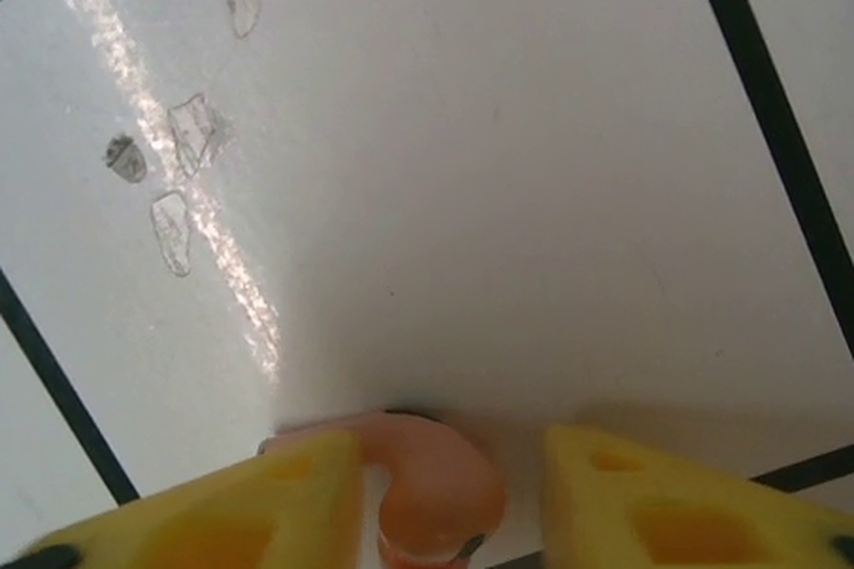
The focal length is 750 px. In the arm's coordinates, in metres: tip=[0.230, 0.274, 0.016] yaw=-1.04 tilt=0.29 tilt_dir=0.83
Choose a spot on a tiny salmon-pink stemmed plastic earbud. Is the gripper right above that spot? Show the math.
Tiny salmon-pink stemmed plastic earbud: at (445, 494)
Going straight down, the gripper lands at: (447, 464)
Error right in the picture ≈ 0.000 m
Error up in the picture ≈ -0.004 m
Picture right, in the arm's axes = (cos(yaw), sin(yaw)) = (cos(-1.04), sin(-1.04)) = (0.506, -0.862)
Picture up, in the arm's axes = (-sin(yaw), cos(yaw)) = (0.862, 0.506)
Move = error right × picture right + error up × picture up = 0.000 × (0.506, -0.862) + (-0.004) × (0.862, 0.506) = (-0.003, -0.002) m
Target = tip + move = (0.230, 0.274) + (-0.003, -0.002) = (0.227, 0.272) m
Distance to move = √((-0.003)² + (-0.002)²) = 0.004 m
Lined up (within 0.02 m)? 0.004 < 0.02, so yes
